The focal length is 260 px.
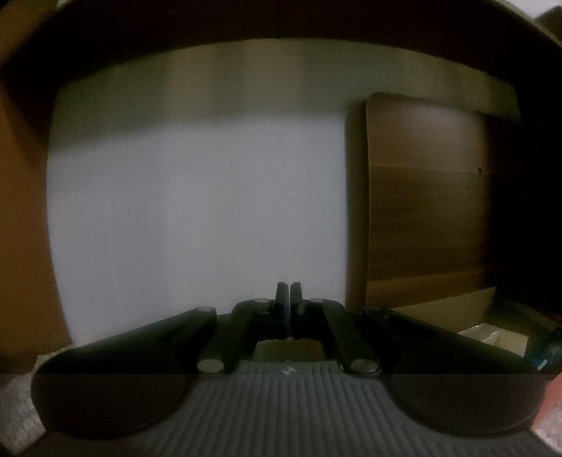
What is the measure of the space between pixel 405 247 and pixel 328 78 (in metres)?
0.185

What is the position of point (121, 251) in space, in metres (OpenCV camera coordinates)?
(-0.180, 0.019, 0.238)

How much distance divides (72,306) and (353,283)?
1.137 feet

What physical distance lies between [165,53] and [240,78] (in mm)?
97

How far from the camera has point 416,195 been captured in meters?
0.237

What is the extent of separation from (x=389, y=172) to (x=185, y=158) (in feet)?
0.637

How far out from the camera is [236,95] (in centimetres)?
22.5

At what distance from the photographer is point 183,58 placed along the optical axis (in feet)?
0.704

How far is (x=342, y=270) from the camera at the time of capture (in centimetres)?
26.0

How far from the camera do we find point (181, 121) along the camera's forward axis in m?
0.225

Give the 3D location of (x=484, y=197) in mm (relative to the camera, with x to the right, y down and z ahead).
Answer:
(225, -41, 242)

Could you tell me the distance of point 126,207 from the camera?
0.233 meters

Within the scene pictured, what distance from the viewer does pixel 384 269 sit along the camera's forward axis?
0.250m

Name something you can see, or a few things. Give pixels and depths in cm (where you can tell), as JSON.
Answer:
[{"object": "pale tray", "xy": [491, 336]}, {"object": "brown wooden panel", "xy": [425, 197], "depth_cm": 23.7}, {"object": "white wall", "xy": [197, 211], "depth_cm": 24.0}]

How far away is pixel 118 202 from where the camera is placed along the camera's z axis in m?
0.231
